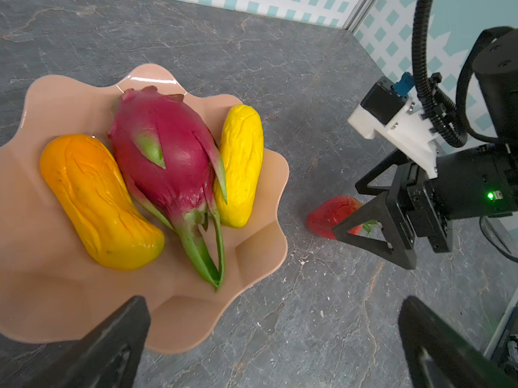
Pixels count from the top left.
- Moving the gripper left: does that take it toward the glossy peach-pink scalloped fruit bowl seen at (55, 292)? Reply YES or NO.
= YES
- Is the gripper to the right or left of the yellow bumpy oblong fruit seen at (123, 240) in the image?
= right
